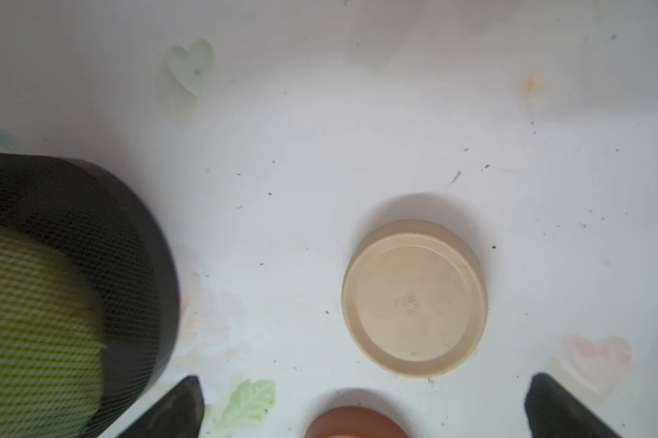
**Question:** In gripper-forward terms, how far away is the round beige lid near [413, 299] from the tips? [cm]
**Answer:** About 8.3 centimetres.

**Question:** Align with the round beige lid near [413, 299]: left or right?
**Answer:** Right.

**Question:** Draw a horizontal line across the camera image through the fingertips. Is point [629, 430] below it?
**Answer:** Yes.

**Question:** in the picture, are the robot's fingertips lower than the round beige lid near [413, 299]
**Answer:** Yes.

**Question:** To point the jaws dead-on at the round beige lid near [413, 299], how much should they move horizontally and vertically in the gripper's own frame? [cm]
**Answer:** 2.7 centimetres to the right, 4.4 centimetres down.

